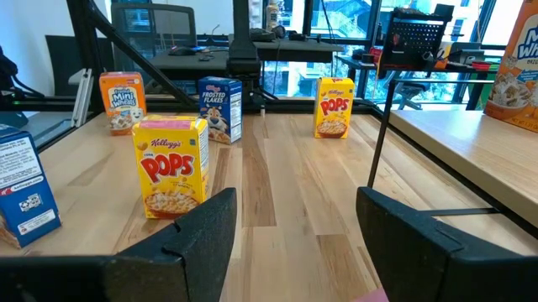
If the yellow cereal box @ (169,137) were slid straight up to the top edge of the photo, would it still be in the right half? no
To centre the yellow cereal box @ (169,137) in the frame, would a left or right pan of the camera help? left
